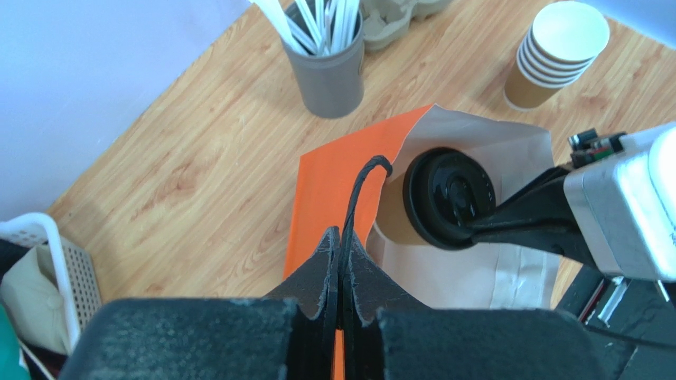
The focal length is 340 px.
1. does the tan paper cup at column 390, row 220 sit further than 7 inches away from the lens
True or false?
true
2. how far is it the white basket at column 80, row 273 to the tan paper cup at column 390, row 220
17.8 inches
3. Length of the straight line joining the spot at column 159, row 177 and the spot at column 295, row 144?
9.1 inches
4. Tell me how far into the scene the white basket at column 80, row 273 sits, measured from the camera.
18.5 inches
